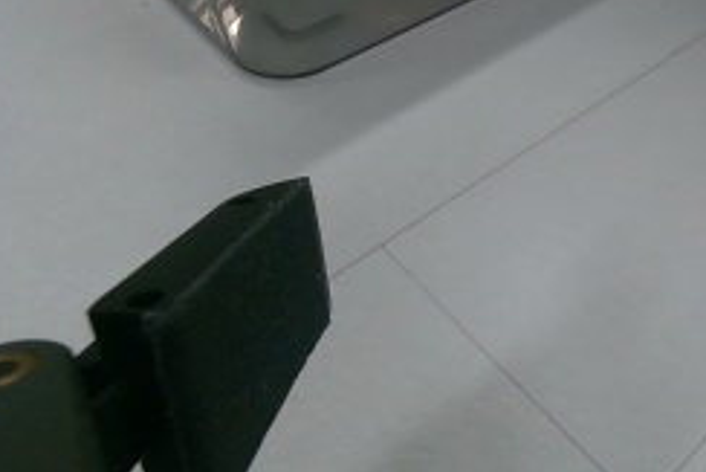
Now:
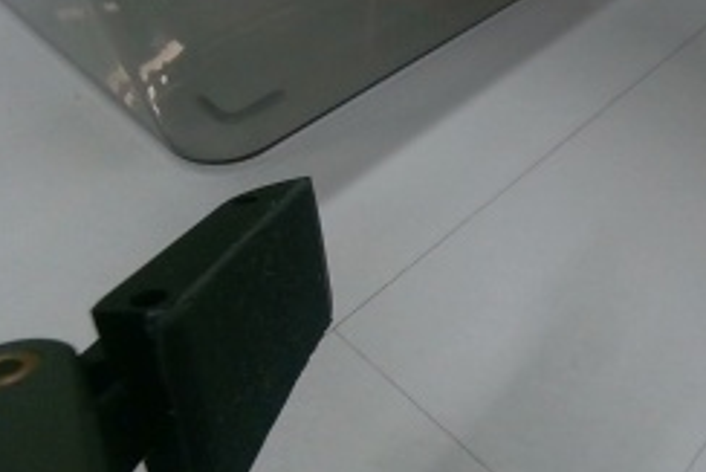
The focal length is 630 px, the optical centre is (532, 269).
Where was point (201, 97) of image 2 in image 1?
[264, 13]
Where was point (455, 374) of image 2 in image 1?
[499, 301]
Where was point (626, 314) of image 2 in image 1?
[674, 260]
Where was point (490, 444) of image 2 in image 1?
[529, 370]
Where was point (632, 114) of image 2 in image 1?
[693, 67]
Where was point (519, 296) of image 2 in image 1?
[567, 232]
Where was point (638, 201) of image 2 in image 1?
[693, 152]
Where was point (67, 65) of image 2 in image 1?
out of view
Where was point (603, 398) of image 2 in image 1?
[645, 338]
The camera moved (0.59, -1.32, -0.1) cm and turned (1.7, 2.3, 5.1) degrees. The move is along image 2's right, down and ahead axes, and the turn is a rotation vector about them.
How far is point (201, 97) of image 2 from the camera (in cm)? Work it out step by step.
Same point in image 1: (264, 13)
Lens distortion: small
Without the rotation = (264, 13) rotated by (-1.7, -2.3, -5.1) degrees = (216, 56)
Shift in y = 56 - 97 = -41 px
Pixels from centre = 56 - 269 = -213 px
Depth = (focal length * move down - pixels from centre * move ahead) / shift = (630 * (-1.32) - (-213) * (-0.1)) / (-41) = (-831.6 - 21.3) / (-41) = -852.9 / (-41) = 20.8 cm
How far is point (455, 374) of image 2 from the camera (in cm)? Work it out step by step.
Same point in image 1: (499, 301)
Lens distortion: small
Without the rotation = (499, 301) rotated by (-1.7, -2.3, -5.1) degrees = (477, 324)
Shift in y = 324 - 374 = -50 px
Pixels from centre = 324 - 269 = 55 px
Depth = (focal length * move down - pixels from centre * move ahead) / shift = (630 * (-1.32) - 55 * (-0.1)) / (-50) = (-831.6 - (-5.5)) / (-50) = -826.1 / (-50) = 16.5 cm
